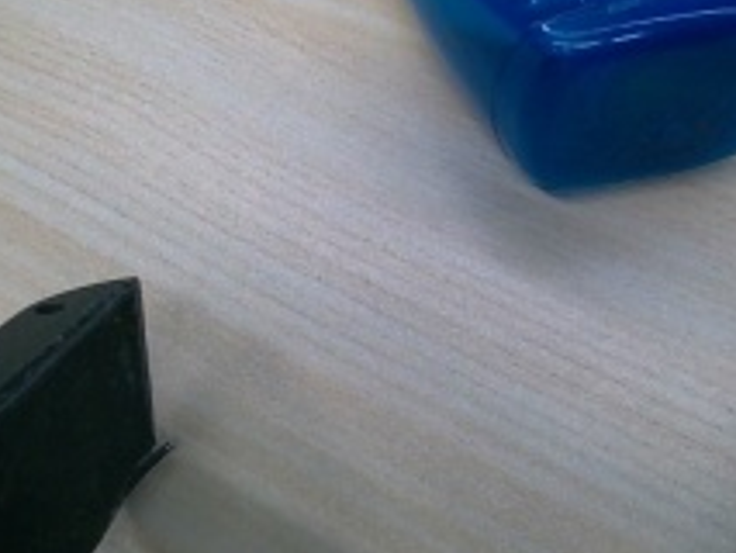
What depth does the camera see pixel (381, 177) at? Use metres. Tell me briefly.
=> It's 0.115 meters away.
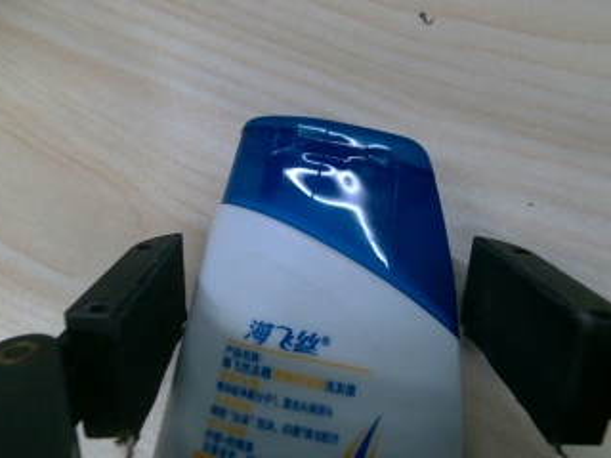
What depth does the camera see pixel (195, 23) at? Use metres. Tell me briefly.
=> It's 0.125 meters away.
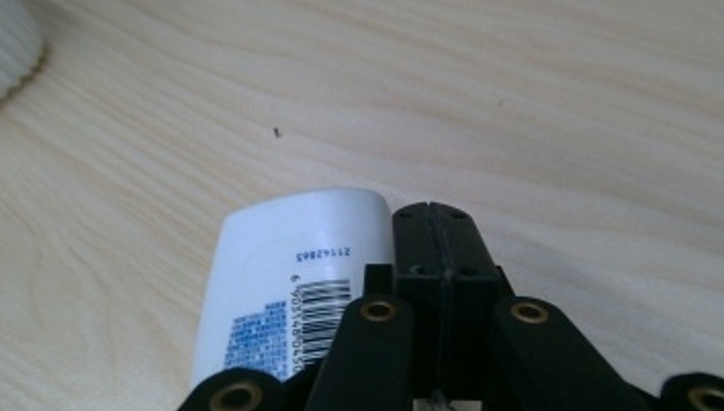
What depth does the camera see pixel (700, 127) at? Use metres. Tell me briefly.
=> It's 0.147 meters away.
